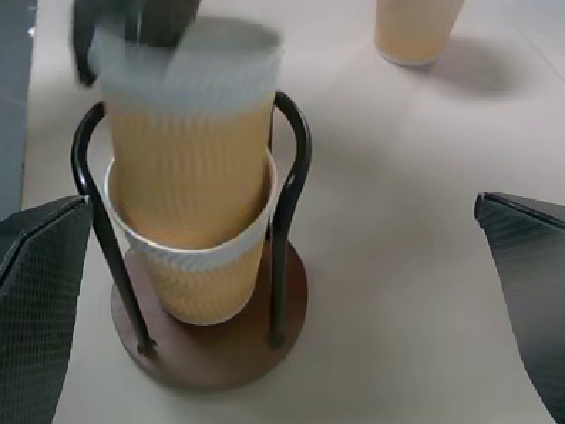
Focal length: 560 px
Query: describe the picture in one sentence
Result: A tan cup with a pale rim is partly inside another in a round-based holder with dark bent rods, with a third cup behind on a light surface and dark gripper fingers at both sides.
Query: Please tell me the depth of the surface at 40,106 as seen from the camera. In cm, please.
Result: About 37.4 cm.
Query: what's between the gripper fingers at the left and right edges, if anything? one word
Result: nothing
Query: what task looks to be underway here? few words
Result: stacking cups in a holder
